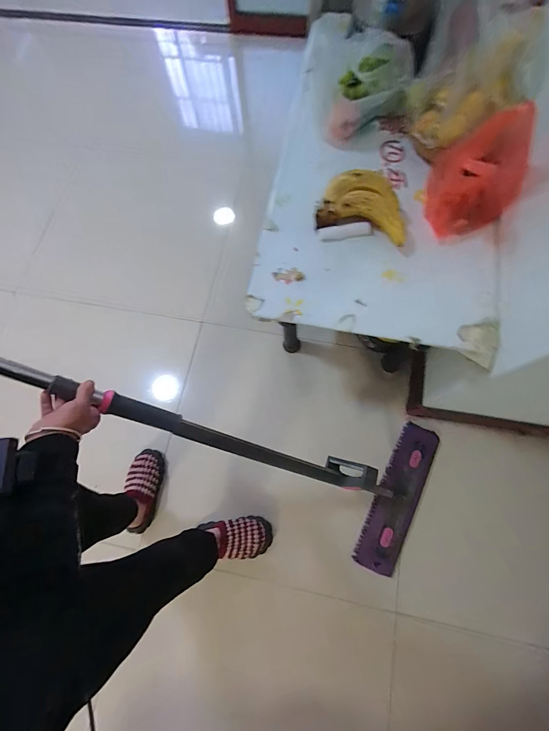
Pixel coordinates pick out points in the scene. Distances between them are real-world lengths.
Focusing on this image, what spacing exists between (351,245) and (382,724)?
1250 millimetres

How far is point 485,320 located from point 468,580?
764 millimetres

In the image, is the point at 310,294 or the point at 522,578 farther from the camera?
the point at 522,578

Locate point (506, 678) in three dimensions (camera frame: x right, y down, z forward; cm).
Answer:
(76.3, 103.0, 100.9)

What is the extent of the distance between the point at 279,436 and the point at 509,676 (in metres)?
1.080

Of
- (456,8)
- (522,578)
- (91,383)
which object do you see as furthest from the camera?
(522,578)

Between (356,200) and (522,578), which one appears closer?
(356,200)

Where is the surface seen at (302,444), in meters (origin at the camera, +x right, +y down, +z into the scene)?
(0.107, 0.295, 1.149)

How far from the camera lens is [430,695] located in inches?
40.95

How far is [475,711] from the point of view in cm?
96.9

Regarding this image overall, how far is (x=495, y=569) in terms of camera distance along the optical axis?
2.885ft

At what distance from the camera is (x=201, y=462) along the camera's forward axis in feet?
3.486

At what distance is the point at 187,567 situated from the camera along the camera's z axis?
23.28 inches

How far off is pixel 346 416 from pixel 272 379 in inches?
12.12

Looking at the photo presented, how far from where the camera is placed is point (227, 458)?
1074 millimetres

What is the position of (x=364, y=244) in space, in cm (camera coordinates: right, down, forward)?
(21.3, -28.8, 72.8)

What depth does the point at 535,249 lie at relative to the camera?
620 mm

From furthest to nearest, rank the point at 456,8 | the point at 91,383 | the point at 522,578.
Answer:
the point at 522,578
the point at 456,8
the point at 91,383

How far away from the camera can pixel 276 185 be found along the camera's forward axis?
2.646 feet

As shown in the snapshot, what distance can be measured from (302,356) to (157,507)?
27.65 inches

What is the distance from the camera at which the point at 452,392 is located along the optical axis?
3.054 feet

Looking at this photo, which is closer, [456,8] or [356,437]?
[456,8]

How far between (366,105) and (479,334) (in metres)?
0.635
